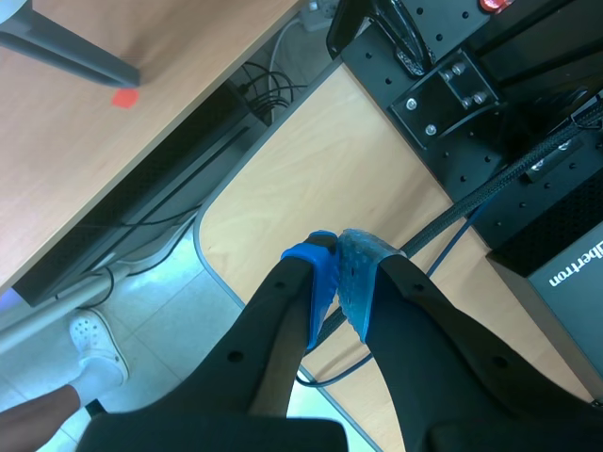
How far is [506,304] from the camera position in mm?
409

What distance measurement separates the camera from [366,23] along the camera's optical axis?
0.358 m

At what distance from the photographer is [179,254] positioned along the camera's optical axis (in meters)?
1.176

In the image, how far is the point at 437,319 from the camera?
7.9cm

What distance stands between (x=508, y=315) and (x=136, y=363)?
1203 mm

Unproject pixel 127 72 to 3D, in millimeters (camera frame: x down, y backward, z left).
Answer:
(-150, -340, 163)

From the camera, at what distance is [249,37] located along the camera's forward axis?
0.365 m

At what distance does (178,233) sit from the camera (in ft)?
3.792

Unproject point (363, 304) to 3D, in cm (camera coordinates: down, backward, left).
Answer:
(2.2, -11.3, -1.8)

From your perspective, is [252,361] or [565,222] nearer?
[252,361]

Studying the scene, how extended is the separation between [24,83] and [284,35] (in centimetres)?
81.6

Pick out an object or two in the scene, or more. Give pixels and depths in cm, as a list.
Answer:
- floor (180, 293): 120.0 cm

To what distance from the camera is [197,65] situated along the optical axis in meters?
0.371

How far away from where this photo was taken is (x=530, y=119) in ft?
1.016

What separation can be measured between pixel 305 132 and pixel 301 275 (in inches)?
11.64

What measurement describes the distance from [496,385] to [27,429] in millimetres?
1113

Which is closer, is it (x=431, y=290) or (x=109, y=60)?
(x=431, y=290)

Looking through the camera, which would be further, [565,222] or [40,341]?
[40,341]
